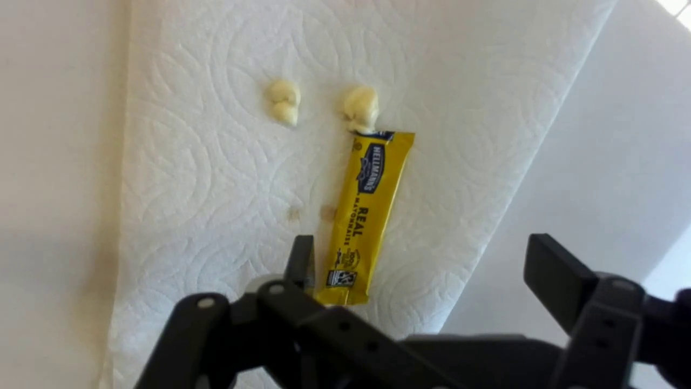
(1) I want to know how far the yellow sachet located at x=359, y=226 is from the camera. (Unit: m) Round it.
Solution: 0.18
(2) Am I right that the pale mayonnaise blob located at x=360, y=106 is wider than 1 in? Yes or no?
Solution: no
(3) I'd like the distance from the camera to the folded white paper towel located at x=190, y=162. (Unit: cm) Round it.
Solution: 16
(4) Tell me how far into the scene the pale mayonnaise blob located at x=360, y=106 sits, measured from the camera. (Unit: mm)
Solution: 153
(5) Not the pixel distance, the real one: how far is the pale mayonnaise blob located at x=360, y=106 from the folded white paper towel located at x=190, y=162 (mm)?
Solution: 74
